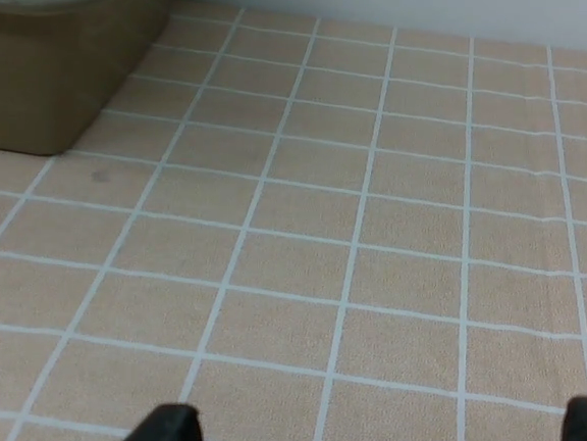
Query: Find the distance between the spot at pixel [108, 311] and the camera. Use cm.
Result: Around 35.9 centimeters.
Query: Distance of the spot at pixel [98, 84] from the lens, in cm?
Result: Around 45.3 centimeters.
Query: Need the closer of the spot at pixel [476, 109] and the spot at pixel [2, 95] to the camera.
Result: The spot at pixel [2, 95].
